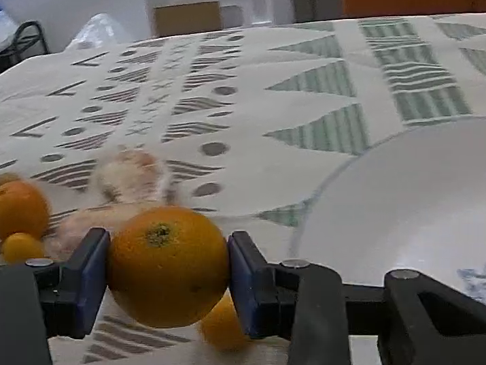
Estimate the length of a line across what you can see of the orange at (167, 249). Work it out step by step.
Real size ≈ 3.0 cm
Edges: (167, 206), (167, 327)
Size in the image = 327 − 206 = 121 px
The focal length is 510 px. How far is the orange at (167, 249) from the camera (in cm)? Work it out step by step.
Depth = focal length × real size ÷ size in the image = 510 × 3.0 ÷ 121 = 12.6 cm
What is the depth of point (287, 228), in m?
0.27
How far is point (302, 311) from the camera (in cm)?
7.8
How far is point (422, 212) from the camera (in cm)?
23.0
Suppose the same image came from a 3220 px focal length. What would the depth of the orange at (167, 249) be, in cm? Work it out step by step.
Depth = focal length × real size ÷ size in the image = 3220 × 3.0 ÷ 121 = 79.8 cm
